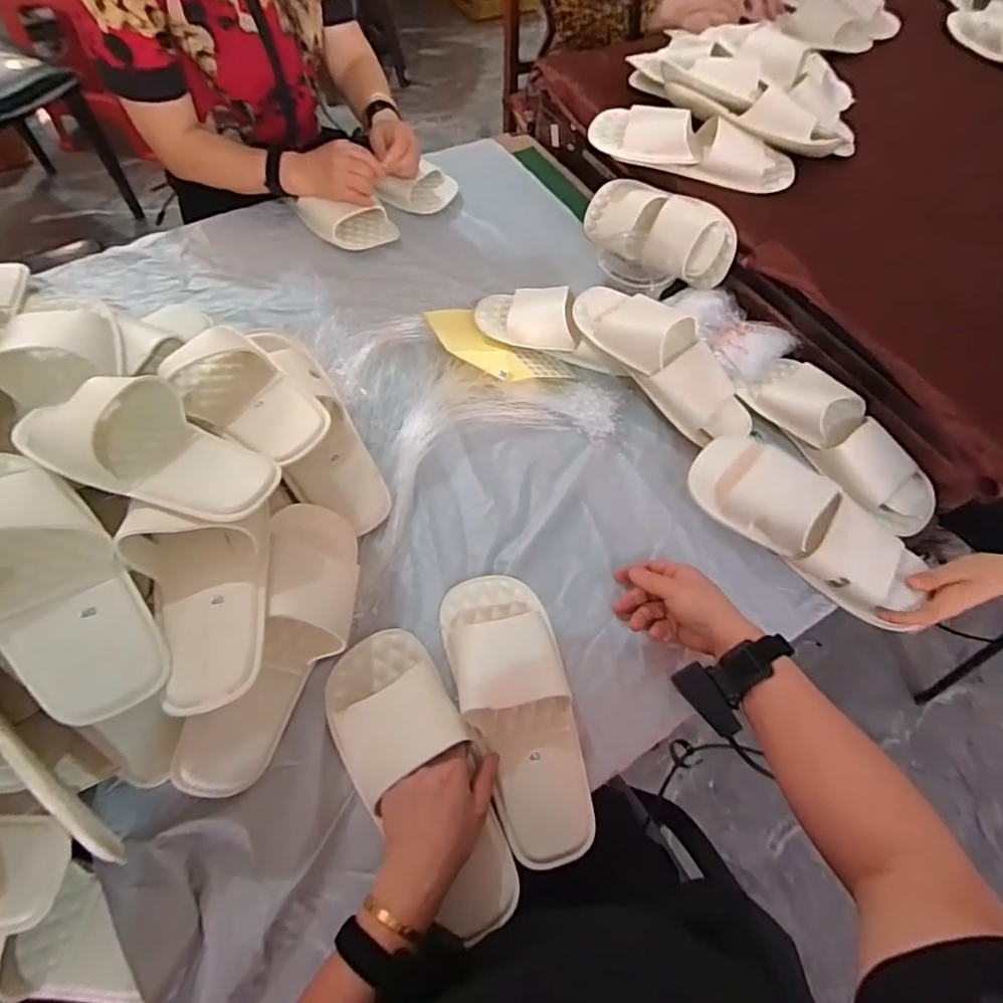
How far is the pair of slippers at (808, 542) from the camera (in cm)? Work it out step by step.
Opposite edges: (701, 450), (918, 601)
Real span ≈ 29.9 cm
Span in pixels = √((918 - 701)² + (601 - 450)²) = 264 px
Focal length ≈ 560 px
Depth = focal length · real span / span in pixels = 560 · 29.9 / 264 = 63.4 cm
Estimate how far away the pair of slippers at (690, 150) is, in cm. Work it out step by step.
Opposite edges: (592, 120), (795, 171)
Real span ≈ 31.4 cm
Span in pixels = √((795 - 592)² + (171 - 120)²) = 209 px
Depth = focal length · real span / span in pixels = 560 · 31.4 / 209 = 84.1 cm
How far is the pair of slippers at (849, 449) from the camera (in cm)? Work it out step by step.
Opposite edges: (768, 370), (932, 517)
Real span ≈ 28.4 cm
Span in pixels = √((932 - 768)² + (517 - 370)²) = 220 px
Depth = focal length · real span / span in pixels = 560 · 28.4 / 220 = 72.3 cm
